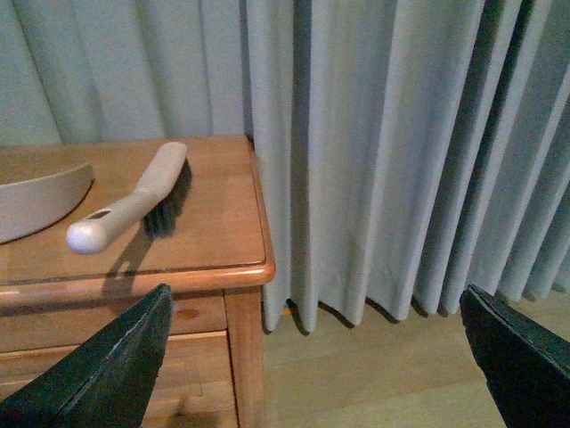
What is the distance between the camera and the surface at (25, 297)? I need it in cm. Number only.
32.0
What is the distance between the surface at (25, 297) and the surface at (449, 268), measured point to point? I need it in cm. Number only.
89.9
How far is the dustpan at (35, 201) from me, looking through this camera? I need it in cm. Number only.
36.2
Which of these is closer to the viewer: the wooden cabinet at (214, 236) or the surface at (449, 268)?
wooden cabinet at (214, 236)
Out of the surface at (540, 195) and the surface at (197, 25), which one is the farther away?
surface at (540, 195)
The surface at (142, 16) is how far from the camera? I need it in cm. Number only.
56.5
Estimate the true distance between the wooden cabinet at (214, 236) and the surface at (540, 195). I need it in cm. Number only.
82.5
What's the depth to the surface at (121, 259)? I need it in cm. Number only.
35.2
